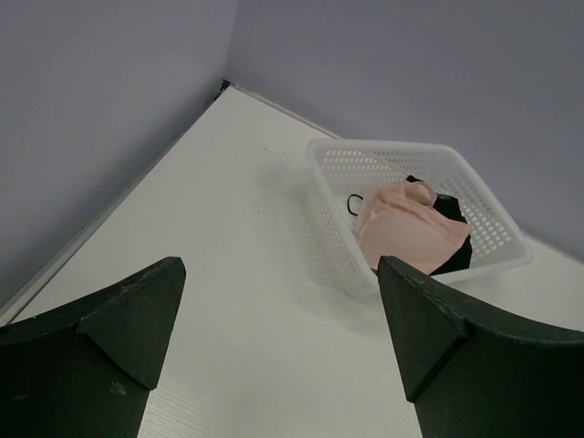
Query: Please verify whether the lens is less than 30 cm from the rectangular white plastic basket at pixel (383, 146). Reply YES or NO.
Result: NO.
